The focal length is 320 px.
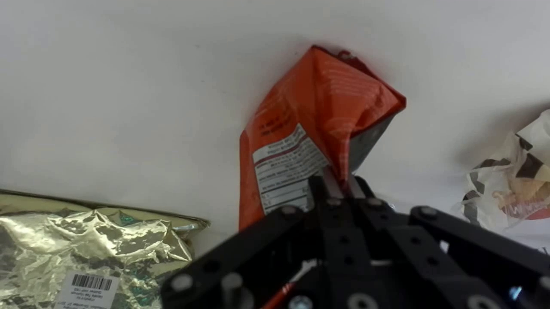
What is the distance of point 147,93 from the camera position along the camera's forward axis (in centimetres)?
23.0

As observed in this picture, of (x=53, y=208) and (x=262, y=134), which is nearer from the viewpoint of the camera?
(x=262, y=134)

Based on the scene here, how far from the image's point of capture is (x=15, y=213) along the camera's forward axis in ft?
1.21

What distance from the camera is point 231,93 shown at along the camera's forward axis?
22.5 cm

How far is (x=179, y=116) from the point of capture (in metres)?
0.25

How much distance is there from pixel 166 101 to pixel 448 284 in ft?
0.70

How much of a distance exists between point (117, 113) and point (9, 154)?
0.495ft

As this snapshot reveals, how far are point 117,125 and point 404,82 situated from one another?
0.741ft

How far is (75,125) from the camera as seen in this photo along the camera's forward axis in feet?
0.87

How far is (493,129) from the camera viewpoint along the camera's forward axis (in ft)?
0.79

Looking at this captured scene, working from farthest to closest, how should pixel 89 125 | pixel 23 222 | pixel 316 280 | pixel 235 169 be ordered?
pixel 23 222 → pixel 235 169 → pixel 89 125 → pixel 316 280

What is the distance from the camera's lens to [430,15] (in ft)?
0.55

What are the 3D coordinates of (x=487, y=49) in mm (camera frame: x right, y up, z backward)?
(123, 62, -184)

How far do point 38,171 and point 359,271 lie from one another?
1.218ft

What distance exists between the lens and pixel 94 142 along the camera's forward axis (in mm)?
286

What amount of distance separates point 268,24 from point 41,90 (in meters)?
0.18

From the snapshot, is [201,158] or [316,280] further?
[201,158]

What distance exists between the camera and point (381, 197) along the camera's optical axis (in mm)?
352

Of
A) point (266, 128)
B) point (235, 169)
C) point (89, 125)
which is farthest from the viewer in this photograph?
point (235, 169)

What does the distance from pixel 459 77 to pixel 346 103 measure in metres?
0.10

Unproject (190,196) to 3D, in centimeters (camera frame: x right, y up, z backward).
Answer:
(-10.2, -4.9, -37.5)

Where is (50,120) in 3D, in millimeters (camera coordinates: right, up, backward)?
(-187, 29, -262)

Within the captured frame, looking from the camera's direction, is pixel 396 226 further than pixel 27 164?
No
